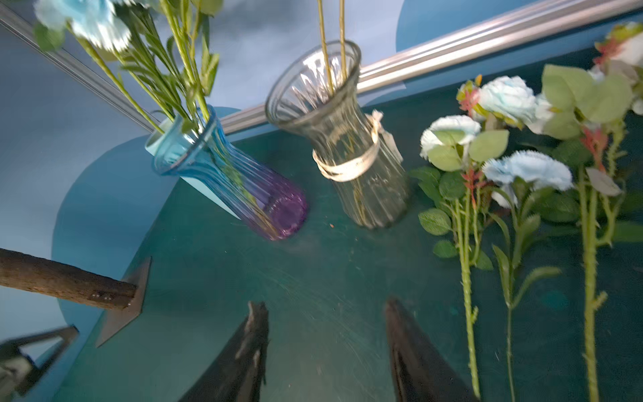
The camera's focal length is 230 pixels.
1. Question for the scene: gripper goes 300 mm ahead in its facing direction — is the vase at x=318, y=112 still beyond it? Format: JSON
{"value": false}
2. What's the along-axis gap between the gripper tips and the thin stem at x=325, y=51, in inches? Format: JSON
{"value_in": 7.2}
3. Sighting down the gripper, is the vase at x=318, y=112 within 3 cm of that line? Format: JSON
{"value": false}
